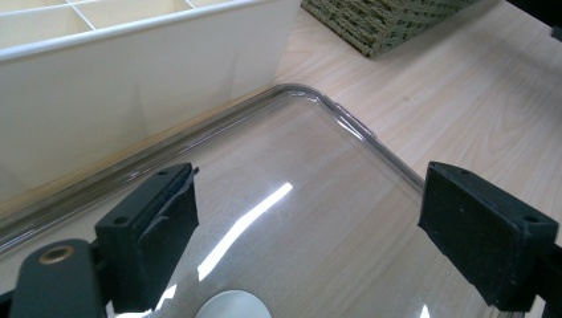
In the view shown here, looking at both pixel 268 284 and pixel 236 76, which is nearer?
pixel 268 284

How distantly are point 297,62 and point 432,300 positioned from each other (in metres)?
0.194

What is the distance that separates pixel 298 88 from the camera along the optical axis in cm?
22.3

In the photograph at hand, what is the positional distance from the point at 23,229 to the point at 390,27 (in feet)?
0.928

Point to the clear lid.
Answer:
(312, 159)

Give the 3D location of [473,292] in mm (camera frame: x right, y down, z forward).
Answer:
(110, 76, 162)

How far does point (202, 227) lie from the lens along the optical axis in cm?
14.8

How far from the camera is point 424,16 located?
29.6 centimetres

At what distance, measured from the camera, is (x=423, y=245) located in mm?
173

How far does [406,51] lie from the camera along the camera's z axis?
298 mm

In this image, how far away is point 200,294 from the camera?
0.131 m

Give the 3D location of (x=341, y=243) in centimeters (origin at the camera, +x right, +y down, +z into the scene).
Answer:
(3.4, 4.7, 16.1)

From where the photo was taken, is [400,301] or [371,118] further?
[371,118]

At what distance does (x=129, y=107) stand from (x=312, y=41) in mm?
186

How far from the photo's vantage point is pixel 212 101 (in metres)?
0.180

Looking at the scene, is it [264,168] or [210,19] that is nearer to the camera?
[210,19]

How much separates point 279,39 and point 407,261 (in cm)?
15.4

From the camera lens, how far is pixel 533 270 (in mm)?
63
